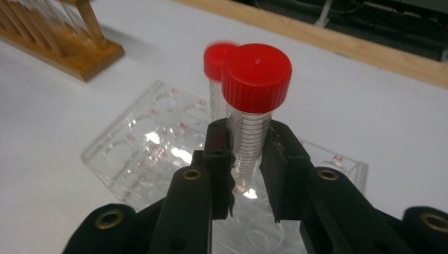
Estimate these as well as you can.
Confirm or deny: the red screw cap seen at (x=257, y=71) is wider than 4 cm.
no
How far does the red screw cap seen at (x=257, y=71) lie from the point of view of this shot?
5.5 cm
